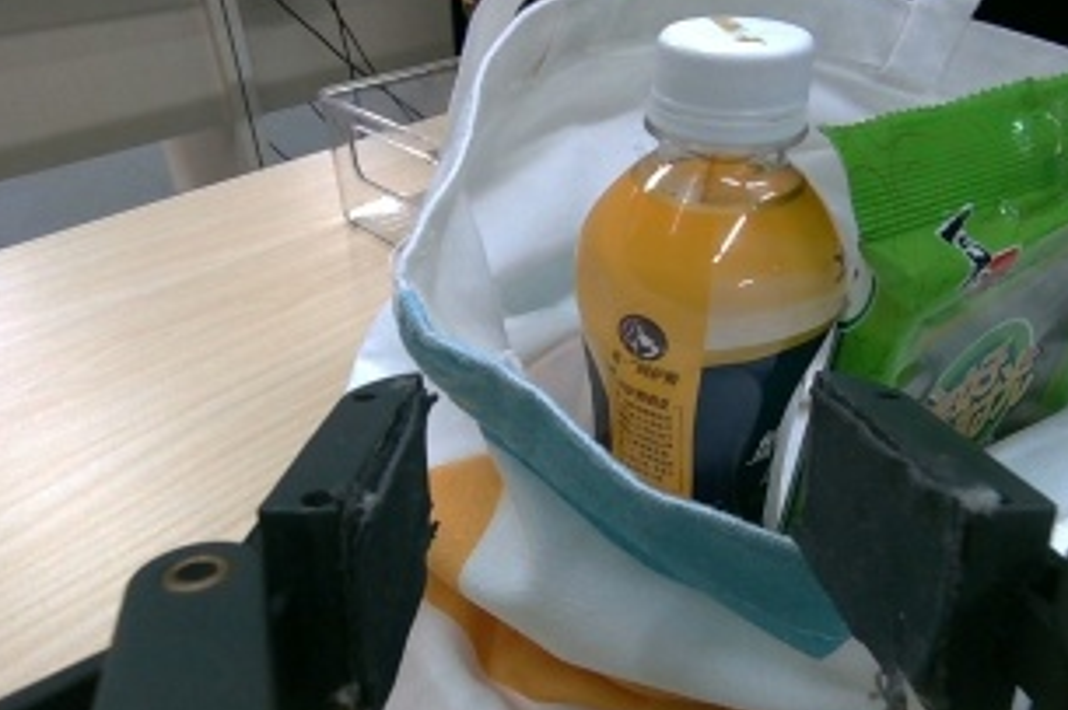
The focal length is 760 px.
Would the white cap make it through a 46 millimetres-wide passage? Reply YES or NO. YES
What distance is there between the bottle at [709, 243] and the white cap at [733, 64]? 33 millimetres
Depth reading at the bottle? 151 millimetres
